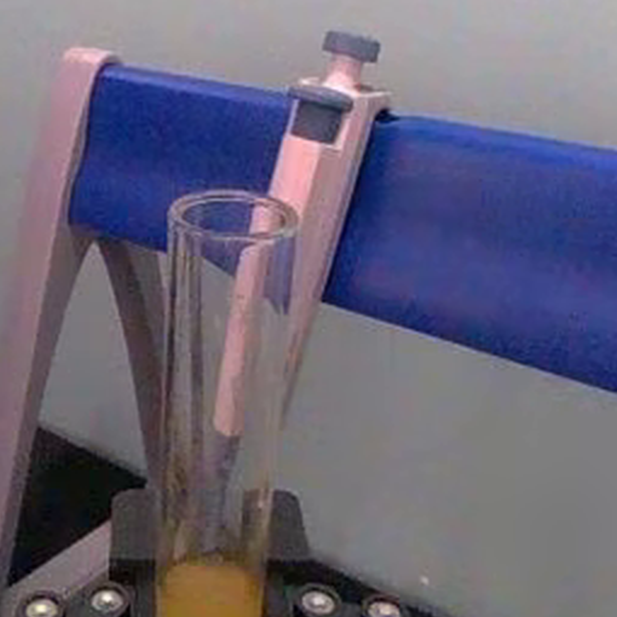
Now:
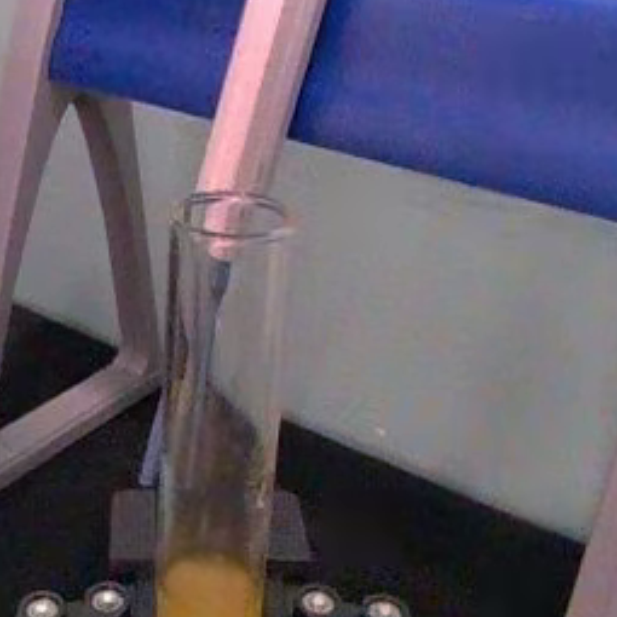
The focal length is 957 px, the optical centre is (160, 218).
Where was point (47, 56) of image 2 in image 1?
[68, 193]
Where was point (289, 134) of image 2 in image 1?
[324, 295]
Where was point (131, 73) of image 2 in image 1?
[156, 216]
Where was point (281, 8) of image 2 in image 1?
[316, 170]
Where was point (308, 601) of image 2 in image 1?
on the gripper
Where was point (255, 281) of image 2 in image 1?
moved
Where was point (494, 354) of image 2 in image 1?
[548, 507]
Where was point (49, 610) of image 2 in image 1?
on the gripper
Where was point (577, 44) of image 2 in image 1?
out of view
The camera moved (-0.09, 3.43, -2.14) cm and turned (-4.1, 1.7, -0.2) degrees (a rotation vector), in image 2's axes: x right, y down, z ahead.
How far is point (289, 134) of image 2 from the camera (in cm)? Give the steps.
In image 1: (324, 295)
Lens distortion: small
Corrected for the turn = (324, 295) rotated by (4.1, -1.7, 0.2) degrees = (294, 227)
Parallax in y = 227 - 134 = 93 px
Pixels from centre = 227 - 218 = 9 px
Depth = (focal length · move down - pixels from centre · move ahead) / parallax = (957 · 3.43 - 9 · (-2.14)) / 93 = (3282.51 - (-19.26)) / 93 = 3301.77 / 93 = 35.5 cm
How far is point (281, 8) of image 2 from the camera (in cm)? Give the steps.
In image 1: (316, 170)
Lens distortion: small
Corrected for the turn = (316, 170) rotated by (4.1, -1.7, 0.2) degrees = (288, 102)
Parallax in y = 102 - 8 = 94 px
Pixels from centre = 102 - 218 = -116 px
Depth = (focal length · move down - pixels from centre · move ahead) / parallax = (957 · 3.43 - (-116) · (-2.14)) / 94 = (3282.51 - 248.24) / 94 = 3034.27 / 94 = 32.3 cm
